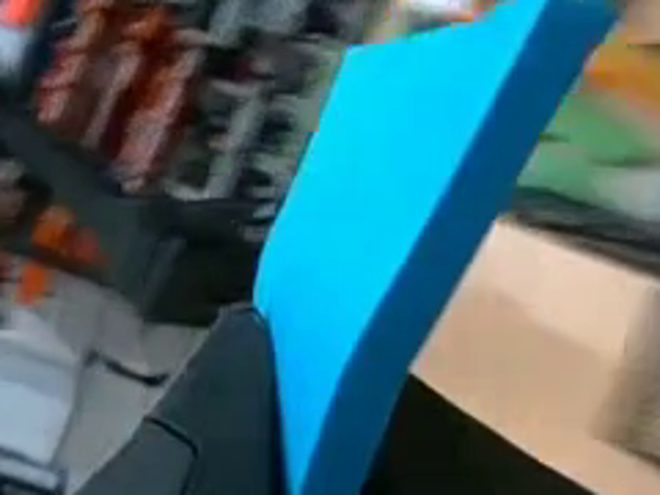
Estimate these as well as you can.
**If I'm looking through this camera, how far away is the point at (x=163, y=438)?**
~7.1 cm

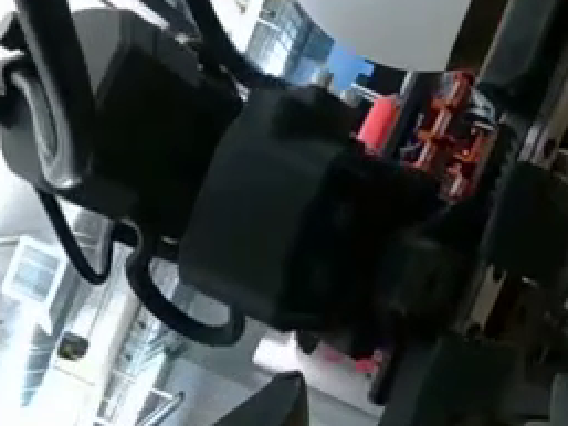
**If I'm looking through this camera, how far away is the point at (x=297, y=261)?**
~18.2 cm

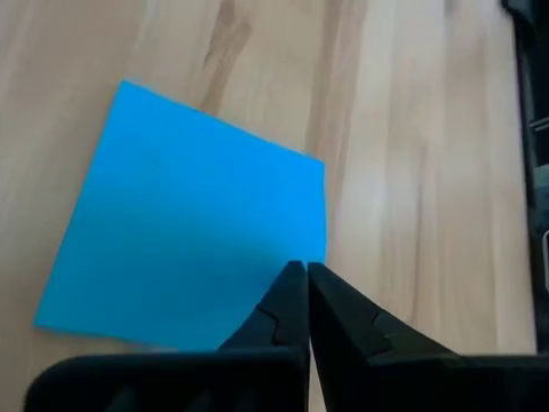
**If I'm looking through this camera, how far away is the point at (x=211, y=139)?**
~11.8 cm

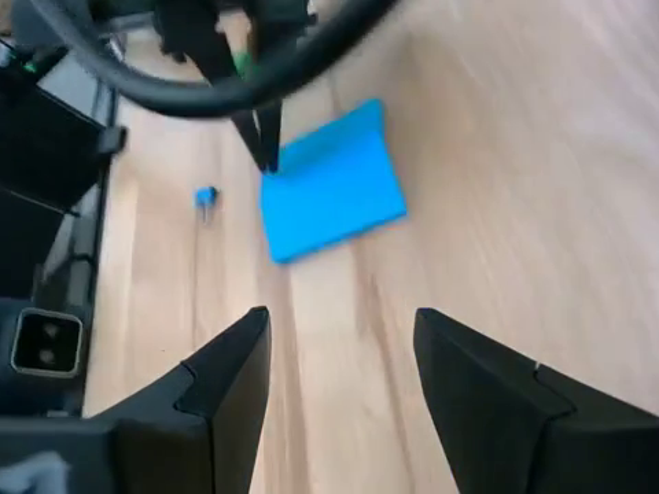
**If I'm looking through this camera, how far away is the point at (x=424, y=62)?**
~23.8 cm

